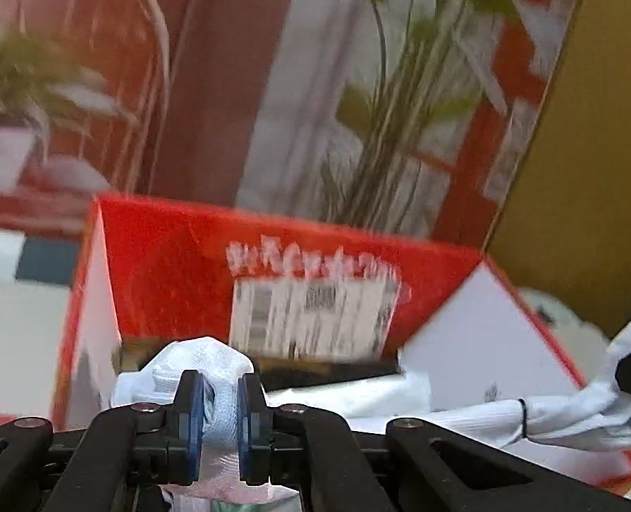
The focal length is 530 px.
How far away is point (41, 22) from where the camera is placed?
47.1 centimetres

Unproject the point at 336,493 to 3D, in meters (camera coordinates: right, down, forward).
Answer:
(0.004, 0.035, 0.073)

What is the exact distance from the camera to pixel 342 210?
27.87 inches

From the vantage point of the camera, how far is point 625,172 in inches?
26.94

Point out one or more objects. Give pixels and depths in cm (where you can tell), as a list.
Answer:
- white packet (381, 396): 28.1 cm
- white sock (473, 412)
- red strawberry-print box (297, 270): 37.6 cm

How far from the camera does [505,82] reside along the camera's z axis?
0.658 metres

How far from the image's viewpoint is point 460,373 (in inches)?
15.24

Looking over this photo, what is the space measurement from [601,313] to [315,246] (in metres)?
0.627

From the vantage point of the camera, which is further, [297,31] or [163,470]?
[297,31]

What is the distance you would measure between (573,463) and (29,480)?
284mm

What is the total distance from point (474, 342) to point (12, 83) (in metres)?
0.535

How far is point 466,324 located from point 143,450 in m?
0.351

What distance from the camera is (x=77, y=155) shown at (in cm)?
56.6

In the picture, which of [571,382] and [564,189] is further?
[564,189]

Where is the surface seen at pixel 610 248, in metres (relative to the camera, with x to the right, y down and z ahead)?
(0.465, -0.012, 0.732)

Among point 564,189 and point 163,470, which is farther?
point 564,189

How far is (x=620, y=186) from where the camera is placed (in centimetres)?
69.5

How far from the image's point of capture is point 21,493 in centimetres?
6.9
